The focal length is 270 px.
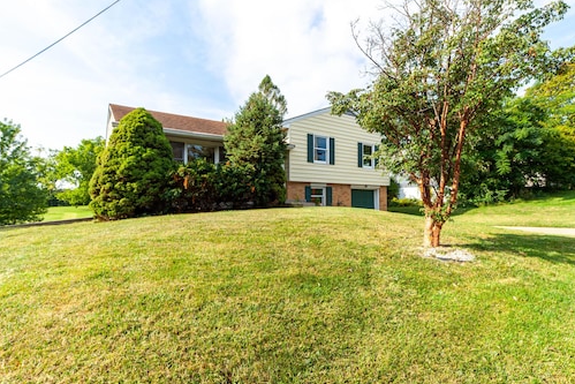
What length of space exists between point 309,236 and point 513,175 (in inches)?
724

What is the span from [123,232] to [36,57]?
5.35m

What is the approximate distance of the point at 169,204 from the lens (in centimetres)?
986

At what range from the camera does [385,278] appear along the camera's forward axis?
11.9 ft

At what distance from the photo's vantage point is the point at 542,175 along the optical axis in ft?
56.4

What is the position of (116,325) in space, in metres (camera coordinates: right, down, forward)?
(-1.48, 1.18, 2.58)

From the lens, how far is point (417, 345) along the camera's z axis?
7.85 feet

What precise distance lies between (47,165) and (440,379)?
30.5 meters

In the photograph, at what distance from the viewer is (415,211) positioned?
1664 cm

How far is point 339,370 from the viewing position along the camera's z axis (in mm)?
2157

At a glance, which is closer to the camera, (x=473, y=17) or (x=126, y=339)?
(x=126, y=339)

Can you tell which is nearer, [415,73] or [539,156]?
[415,73]

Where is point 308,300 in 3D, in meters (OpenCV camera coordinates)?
(0.25, 1.21, 3.06)

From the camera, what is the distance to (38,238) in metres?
5.99

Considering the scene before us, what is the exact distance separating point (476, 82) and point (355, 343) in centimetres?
369

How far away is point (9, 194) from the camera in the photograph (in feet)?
30.7

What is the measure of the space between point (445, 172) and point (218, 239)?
163 inches

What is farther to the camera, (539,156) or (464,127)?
(539,156)

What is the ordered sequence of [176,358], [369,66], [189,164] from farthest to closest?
[189,164]
[369,66]
[176,358]

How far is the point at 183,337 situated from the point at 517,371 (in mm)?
2802

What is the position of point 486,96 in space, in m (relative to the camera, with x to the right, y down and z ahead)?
(2.91, -1.39, 3.70)

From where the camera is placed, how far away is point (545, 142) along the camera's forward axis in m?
16.1

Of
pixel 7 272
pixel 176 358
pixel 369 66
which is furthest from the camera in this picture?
pixel 369 66
